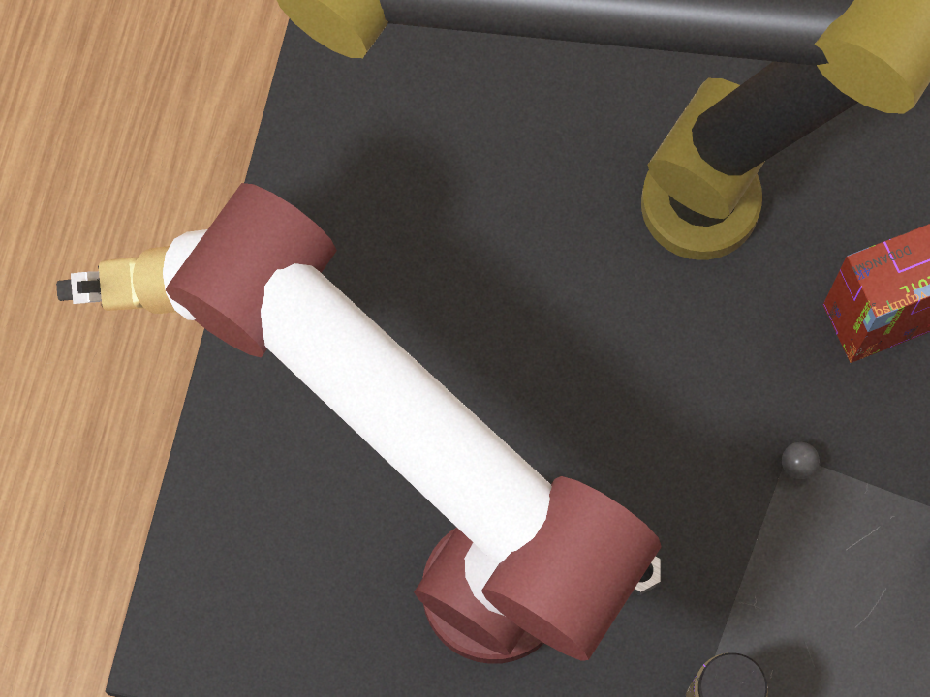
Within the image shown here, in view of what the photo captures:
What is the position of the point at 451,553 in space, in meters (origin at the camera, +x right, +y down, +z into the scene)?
(-0.012, 0.191, 2.224)

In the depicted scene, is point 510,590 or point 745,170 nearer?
point 510,590

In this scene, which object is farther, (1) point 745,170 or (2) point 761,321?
(2) point 761,321

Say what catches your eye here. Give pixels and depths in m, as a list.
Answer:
- ball [800,460]: 2.358 m

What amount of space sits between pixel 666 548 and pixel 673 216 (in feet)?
1.114

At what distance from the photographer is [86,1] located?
336.8 centimetres

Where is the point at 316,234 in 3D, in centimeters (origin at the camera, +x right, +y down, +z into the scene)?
(-13.2, -10.1, 212.2)

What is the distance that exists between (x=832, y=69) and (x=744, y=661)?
1.961 feet

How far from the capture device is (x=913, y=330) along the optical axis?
2.395 metres

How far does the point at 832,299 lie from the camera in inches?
94.46

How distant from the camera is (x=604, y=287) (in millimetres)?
2448

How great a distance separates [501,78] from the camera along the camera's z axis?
251.3 cm

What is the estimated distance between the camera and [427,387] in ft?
6.764

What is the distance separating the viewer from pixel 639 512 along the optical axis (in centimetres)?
238.1

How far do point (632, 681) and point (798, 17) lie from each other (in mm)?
751

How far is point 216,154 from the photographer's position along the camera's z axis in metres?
3.303

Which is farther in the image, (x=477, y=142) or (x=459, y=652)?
(x=477, y=142)

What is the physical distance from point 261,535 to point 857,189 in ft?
2.339
